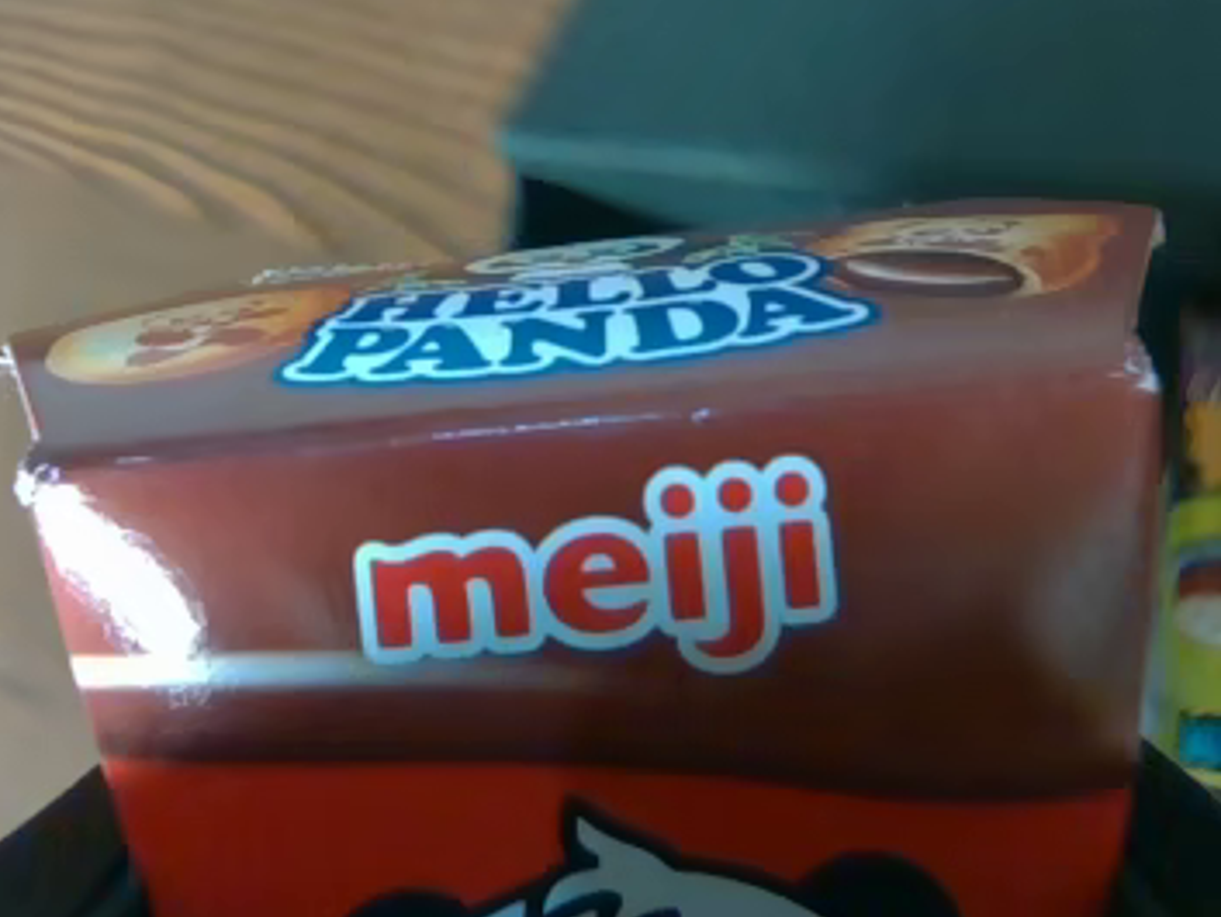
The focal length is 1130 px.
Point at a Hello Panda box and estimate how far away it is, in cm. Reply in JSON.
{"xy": [600, 551], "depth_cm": 6.2}
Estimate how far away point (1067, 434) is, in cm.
6.1
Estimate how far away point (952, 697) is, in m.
0.063
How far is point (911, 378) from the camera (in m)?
0.062
